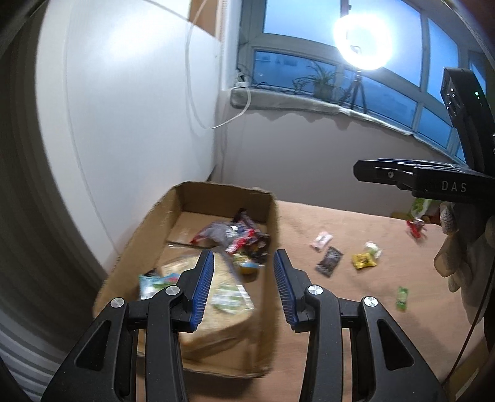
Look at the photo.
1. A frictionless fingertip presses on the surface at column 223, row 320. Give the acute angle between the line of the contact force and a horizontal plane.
85°
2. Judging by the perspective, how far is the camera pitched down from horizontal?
36°
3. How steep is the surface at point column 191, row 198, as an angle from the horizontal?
82°
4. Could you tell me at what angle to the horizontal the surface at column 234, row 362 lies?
3°
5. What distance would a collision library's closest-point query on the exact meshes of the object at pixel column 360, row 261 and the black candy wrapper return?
2.2 cm
